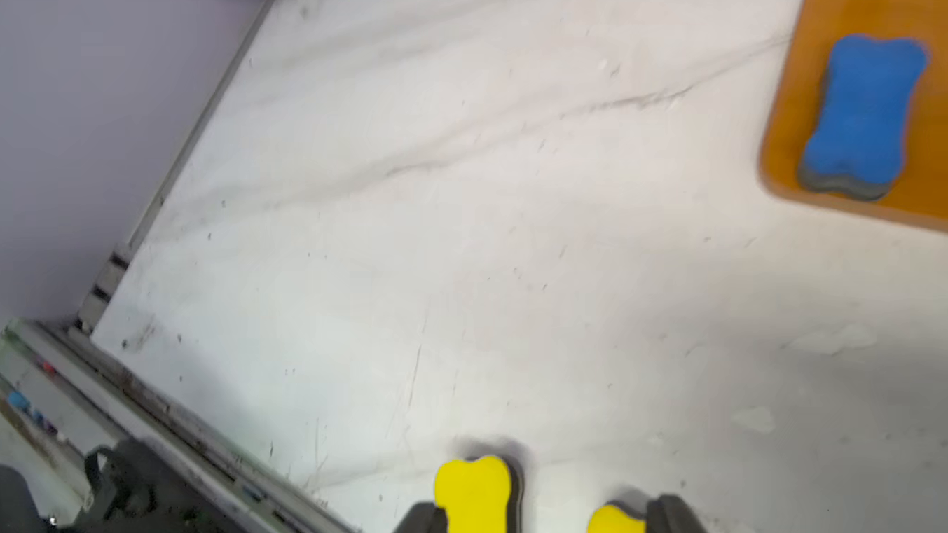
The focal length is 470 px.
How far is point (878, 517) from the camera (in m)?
0.187
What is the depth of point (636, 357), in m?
0.237
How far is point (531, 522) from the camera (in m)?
0.229
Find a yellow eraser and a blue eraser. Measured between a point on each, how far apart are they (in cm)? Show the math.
Yellow eraser: at (474, 485), depth ~ 22.4 cm
Blue eraser: at (853, 162), depth ~ 20.2 cm
Difference in the image plane ~ 21.6 cm
Depth difference = 22.4 - 20.2 = 2.2 cm
Straight-line distance = sqrt(difference in the image plane**2 + depth difference**2) = sqrt(21.6**2 + 2.2**2) = 21.7 cm
